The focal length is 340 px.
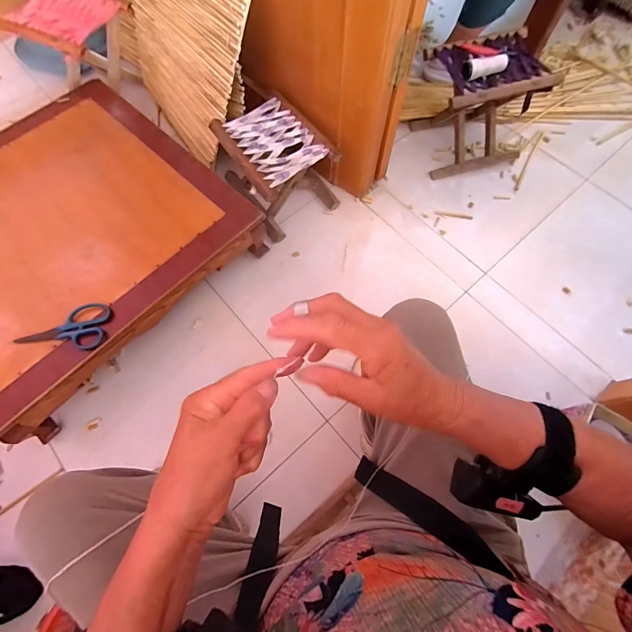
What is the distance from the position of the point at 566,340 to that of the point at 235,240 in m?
0.817

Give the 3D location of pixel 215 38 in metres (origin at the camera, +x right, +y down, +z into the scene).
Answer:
(-0.223, -0.617, 0.759)

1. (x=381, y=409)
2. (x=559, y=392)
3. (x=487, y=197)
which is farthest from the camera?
(x=487, y=197)

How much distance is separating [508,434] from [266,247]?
747 millimetres

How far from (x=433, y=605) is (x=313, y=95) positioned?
0.952 m

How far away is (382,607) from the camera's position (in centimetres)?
24.7

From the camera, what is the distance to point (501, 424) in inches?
9.84

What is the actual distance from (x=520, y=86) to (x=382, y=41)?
39.5 cm

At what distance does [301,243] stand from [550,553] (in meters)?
0.866

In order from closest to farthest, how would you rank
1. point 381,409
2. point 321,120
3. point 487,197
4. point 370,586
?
point 381,409, point 370,586, point 321,120, point 487,197

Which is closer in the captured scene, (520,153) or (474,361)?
(474,361)

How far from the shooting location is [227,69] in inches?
30.57

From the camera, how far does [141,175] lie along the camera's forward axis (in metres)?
0.800

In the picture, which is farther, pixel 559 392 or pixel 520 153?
pixel 520 153

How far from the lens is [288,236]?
3.079 ft

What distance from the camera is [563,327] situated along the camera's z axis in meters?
0.850

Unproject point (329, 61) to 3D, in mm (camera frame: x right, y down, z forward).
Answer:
(28, -538, 721)

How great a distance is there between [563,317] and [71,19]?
145.1cm

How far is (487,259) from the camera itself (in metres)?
0.908

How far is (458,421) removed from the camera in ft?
0.815

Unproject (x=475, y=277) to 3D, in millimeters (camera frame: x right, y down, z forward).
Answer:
(418, -99, 891)

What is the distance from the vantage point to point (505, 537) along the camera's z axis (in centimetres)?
37.1

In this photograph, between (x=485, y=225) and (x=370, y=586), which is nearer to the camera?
(x=370, y=586)
